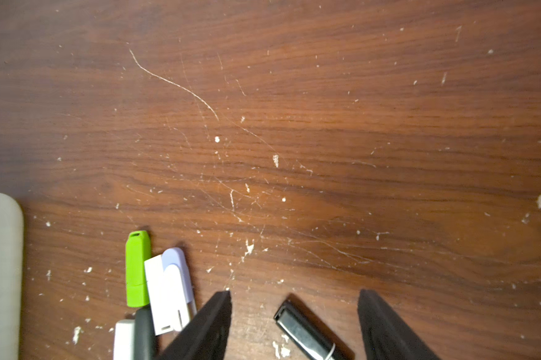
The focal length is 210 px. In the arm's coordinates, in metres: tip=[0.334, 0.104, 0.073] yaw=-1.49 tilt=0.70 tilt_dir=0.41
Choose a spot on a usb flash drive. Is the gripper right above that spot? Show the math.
Usb flash drive: at (310, 336)
Going straight down, the gripper lands at: (312, 278)
Gap right in the picture ≈ -0.002 m
Gap up in the picture ≈ -0.032 m
Picture right, in the arm's axes = (cos(yaw), sin(yaw)) = (cos(-1.49), sin(-1.49)) = (0.081, -0.997)
Picture up, in the arm's axes = (-sin(yaw), cos(yaw)) = (0.997, 0.081)
Move = gap right * picture right + gap up * picture up = -0.002 * (0.081, -0.997) + (-0.032) * (0.997, 0.081) = (-0.032, -0.001) m
Target = tip + move = (0.334, 0.104) + (-0.032, -0.001) = (0.302, 0.103) m
Distance to move = sqrt((-0.032)^2 + (-0.001)^2) = 0.032 m
Lined up (within 0.02 m)? 0.032 >= 0.02, so no
